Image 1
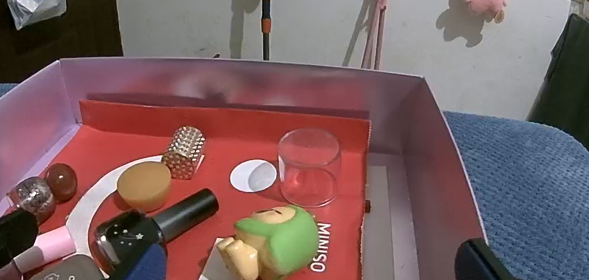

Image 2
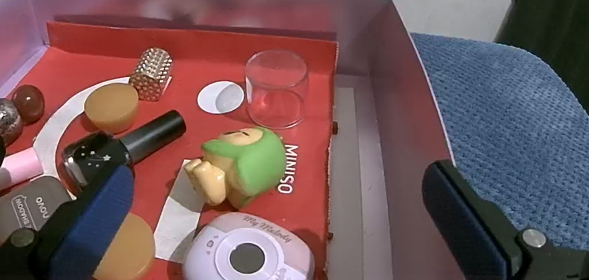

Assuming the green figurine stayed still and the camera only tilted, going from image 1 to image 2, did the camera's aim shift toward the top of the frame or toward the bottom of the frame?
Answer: toward the bottom of the frame
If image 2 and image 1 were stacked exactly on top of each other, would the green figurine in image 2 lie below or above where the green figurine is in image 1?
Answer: above
